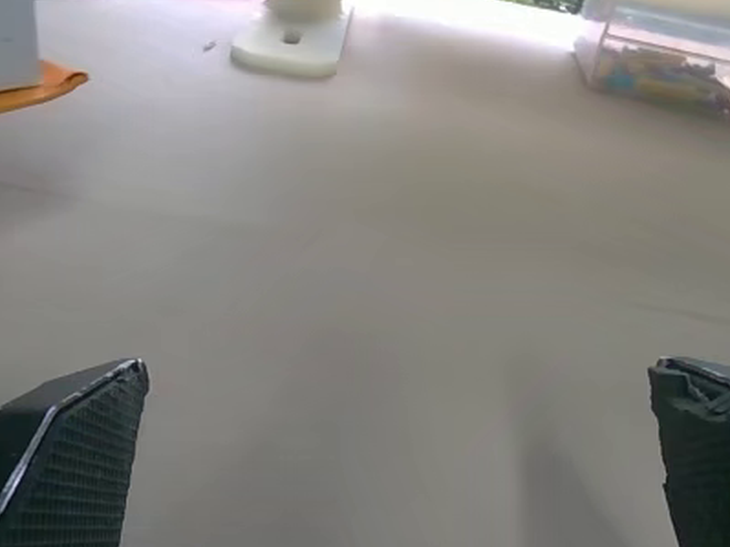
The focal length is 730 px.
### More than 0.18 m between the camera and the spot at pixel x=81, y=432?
no

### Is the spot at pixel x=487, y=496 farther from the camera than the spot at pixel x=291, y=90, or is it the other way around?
Checking the spot at pixel x=487, y=496 against the spot at pixel x=291, y=90, the farther from the camera turns out to be the spot at pixel x=291, y=90.

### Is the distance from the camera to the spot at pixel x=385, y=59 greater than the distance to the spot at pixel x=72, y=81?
yes

